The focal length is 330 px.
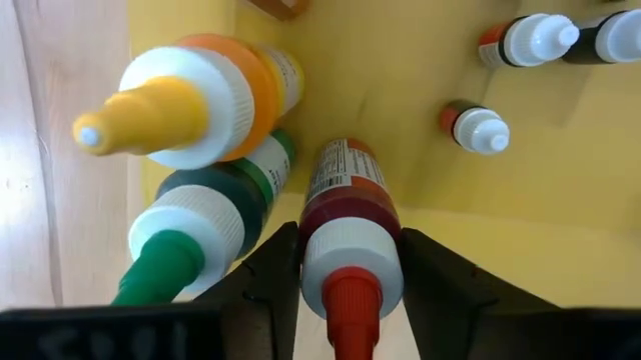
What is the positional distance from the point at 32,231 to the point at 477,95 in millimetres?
272

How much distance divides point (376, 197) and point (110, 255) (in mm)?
189

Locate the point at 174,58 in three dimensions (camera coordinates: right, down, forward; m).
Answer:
(-0.031, -0.026, 0.067)

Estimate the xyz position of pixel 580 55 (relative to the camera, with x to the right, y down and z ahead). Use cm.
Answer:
(10.7, -5.3, 13.3)

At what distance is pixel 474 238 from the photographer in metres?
0.18

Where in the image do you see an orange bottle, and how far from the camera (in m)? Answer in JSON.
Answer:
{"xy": [200, 95], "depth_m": 0.068}

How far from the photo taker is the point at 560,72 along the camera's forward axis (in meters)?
0.15

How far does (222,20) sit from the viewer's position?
0.15 meters

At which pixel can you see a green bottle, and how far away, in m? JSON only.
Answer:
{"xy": [216, 200], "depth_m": 0.087}

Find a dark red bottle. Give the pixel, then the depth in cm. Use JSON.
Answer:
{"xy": [345, 195], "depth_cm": 9.9}

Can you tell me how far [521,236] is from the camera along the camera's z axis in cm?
18.2

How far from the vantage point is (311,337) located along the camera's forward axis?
21.8cm

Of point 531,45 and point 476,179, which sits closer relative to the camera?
point 531,45

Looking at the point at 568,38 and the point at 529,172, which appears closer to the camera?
the point at 568,38

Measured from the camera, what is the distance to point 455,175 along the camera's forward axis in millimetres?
172

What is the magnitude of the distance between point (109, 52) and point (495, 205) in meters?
0.22

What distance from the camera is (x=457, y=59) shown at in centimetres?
15.1

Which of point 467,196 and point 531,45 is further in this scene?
point 467,196

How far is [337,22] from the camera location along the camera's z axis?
0.15 m

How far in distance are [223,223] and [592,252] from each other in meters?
0.21
